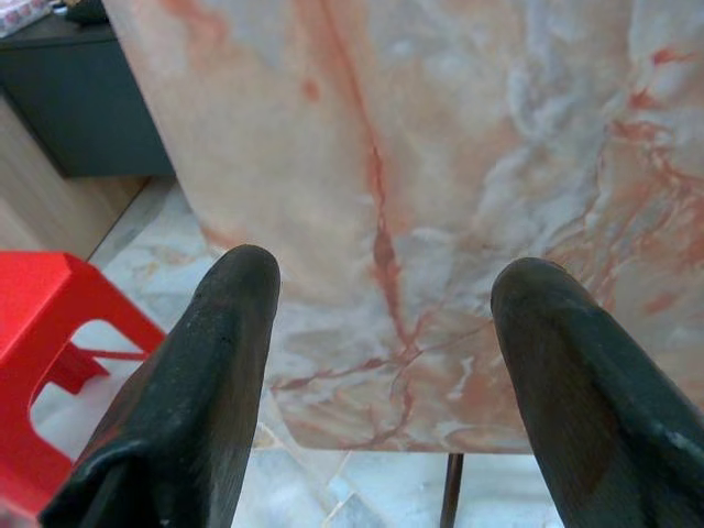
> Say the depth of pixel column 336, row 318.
37.9 cm or so.
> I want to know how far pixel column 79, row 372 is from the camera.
90.5 cm, roughly.
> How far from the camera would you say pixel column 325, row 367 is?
It's about 43.1 cm away.
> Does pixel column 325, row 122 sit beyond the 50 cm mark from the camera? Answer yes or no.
no
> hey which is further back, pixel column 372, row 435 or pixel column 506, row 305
Pixel column 372, row 435 is more distant.
